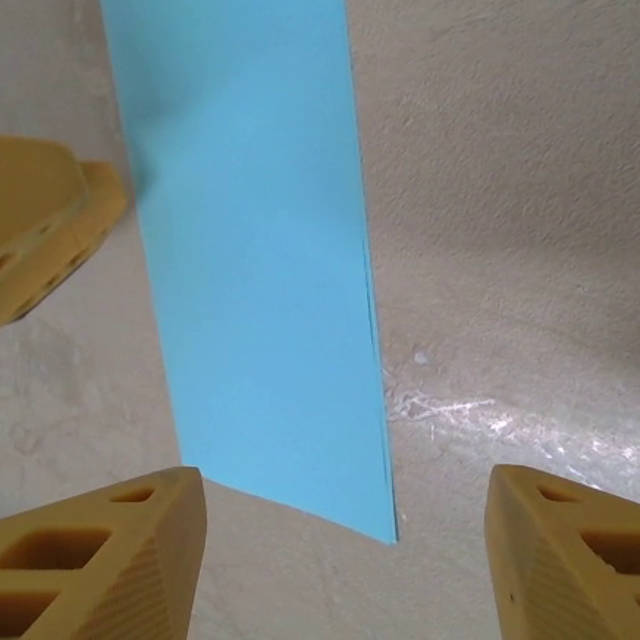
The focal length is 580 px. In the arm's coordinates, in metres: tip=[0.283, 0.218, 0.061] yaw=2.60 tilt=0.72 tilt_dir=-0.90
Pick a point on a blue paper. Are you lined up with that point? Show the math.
Blue paper: at (226, 27)
Where the gripper would land if lowered vertically: (488, 393)
Gap right in the image ≈ -0.082 m
Gap up in the image ≈ 0.087 m
Image right, in the arm's axes = (cos(yaw), sin(yaw)) = (cos(2.60), sin(2.60)) = (-0.857, 0.516)
Image up, in the arm's axes = (-sin(yaw), cos(yaw)) = (-0.516, -0.857)
Move = gap right * image right + gap up * image up = -0.082 * (-0.857, 0.516) + 0.087 * (-0.516, -0.857) = (0.025, -0.117) m
Target = tip + move = (0.283, 0.218) + (0.025, -0.117) = (0.308, 0.101) m
Length of the move = sqrt(0.025^2 + (-0.117)^2) = 0.120 m
Lined up (within 0.02 m)? 0.120 >= 0.02, so no
